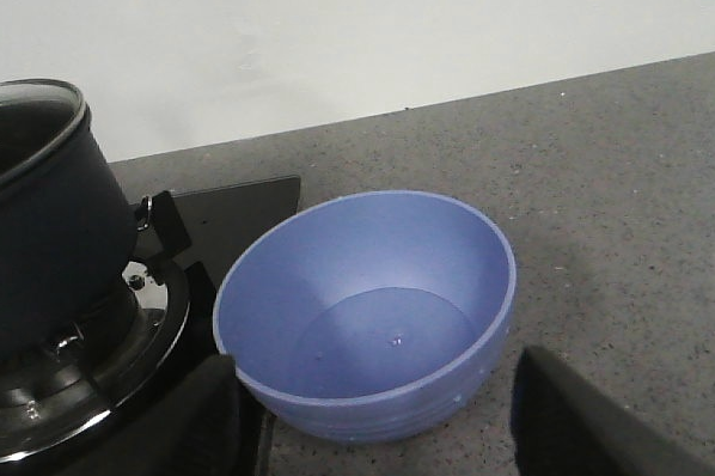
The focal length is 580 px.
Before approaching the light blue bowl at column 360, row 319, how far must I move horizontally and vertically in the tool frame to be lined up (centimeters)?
0.9 left, 10.3 down
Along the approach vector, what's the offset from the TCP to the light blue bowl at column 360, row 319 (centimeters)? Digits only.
21.4
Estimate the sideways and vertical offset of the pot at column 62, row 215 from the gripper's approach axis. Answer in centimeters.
15.4 left, 2.3 down
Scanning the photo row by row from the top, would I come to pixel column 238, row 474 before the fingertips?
no
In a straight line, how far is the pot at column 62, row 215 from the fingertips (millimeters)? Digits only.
236
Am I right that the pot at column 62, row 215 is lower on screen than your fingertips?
no
